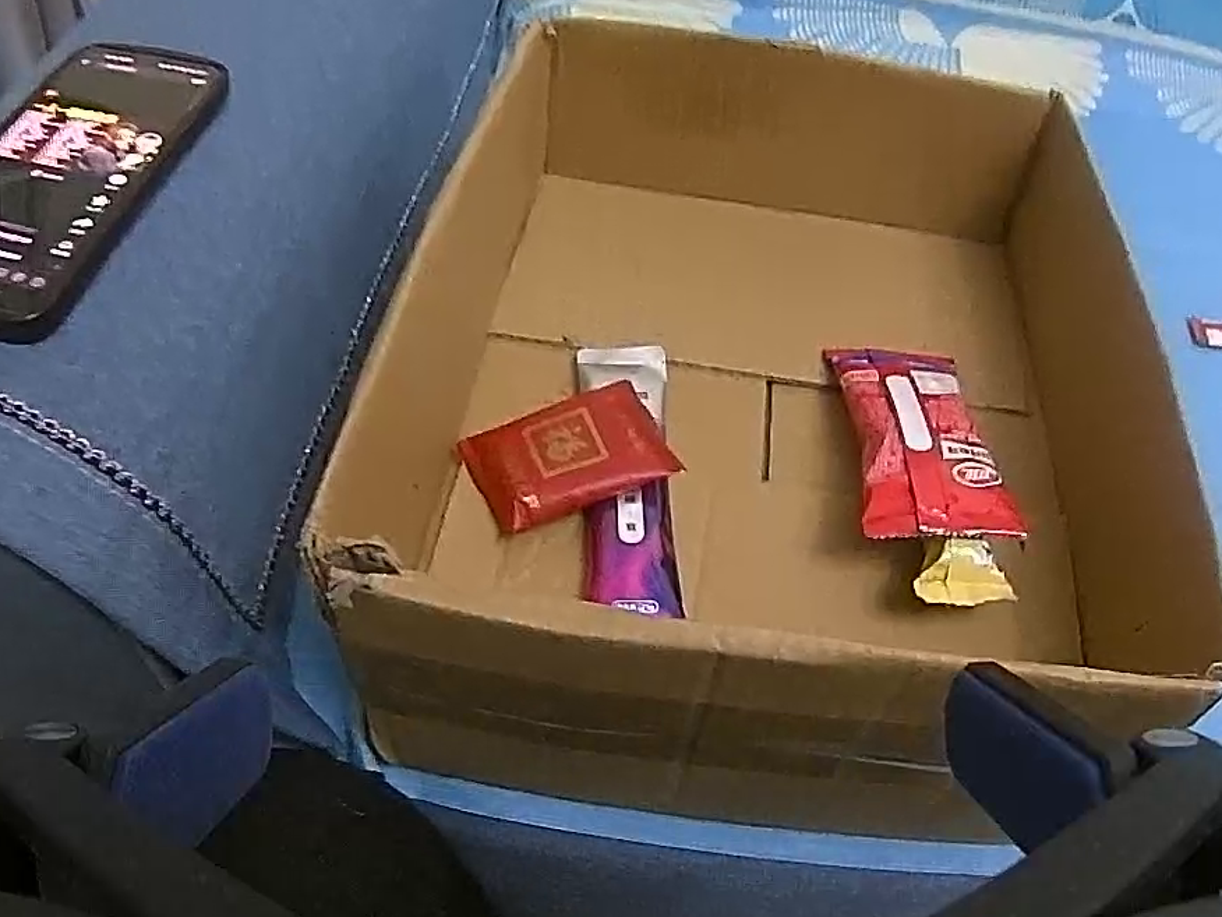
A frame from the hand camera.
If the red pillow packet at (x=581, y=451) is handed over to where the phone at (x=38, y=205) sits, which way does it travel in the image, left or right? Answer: Left.
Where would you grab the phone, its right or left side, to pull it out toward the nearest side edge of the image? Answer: Left.
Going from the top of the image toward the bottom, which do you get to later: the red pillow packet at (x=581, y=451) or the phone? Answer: The red pillow packet.
